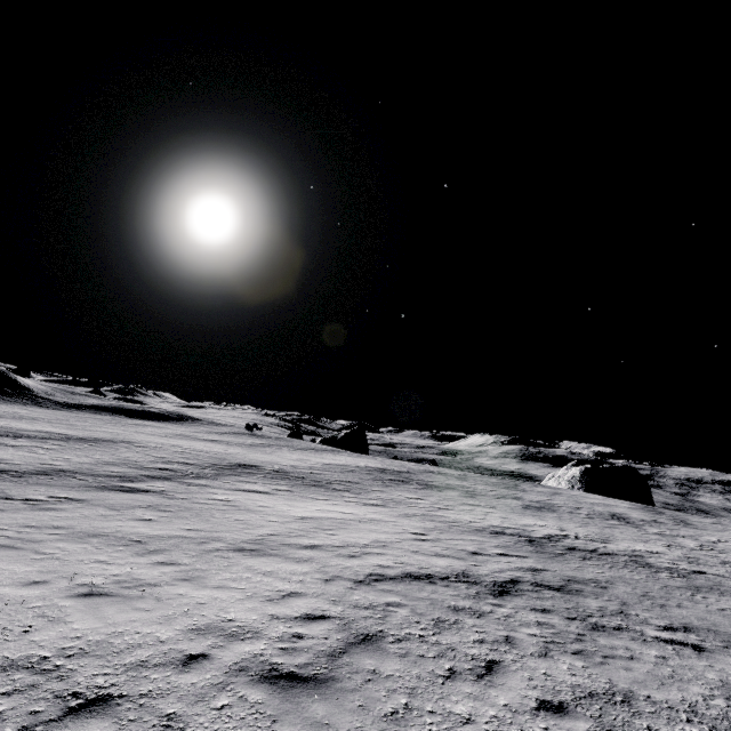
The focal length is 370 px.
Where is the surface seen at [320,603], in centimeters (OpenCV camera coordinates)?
(-94, 498, 764)

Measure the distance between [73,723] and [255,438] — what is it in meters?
63.3

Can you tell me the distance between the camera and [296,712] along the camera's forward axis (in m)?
4.54

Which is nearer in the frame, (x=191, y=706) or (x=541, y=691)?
(x=191, y=706)

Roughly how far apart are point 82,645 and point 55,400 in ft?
273

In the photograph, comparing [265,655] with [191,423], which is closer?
[265,655]

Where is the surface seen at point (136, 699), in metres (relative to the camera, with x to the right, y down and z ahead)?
(-2.74, 4.00, 4.38)

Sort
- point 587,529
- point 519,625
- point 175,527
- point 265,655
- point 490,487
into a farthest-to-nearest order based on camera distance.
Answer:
point 490,487
point 587,529
point 175,527
point 519,625
point 265,655

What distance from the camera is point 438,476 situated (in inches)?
1770

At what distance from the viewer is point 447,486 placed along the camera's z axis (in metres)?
37.1

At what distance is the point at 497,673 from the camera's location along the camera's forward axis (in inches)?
237

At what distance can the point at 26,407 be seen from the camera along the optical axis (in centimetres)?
5588

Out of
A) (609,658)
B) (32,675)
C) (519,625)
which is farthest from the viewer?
(519,625)

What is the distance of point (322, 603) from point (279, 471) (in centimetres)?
2320

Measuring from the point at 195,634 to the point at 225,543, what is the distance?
5209 millimetres

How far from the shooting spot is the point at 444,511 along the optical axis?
2261 cm

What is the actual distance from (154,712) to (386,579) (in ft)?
20.9

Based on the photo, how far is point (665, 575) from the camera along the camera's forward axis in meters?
14.6

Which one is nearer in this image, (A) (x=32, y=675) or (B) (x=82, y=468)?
(A) (x=32, y=675)

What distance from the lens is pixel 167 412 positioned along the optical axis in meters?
76.2

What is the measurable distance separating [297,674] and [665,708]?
5791 millimetres

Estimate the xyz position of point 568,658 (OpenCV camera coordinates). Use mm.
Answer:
(3811, 5508, 6871)

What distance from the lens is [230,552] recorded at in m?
10.1
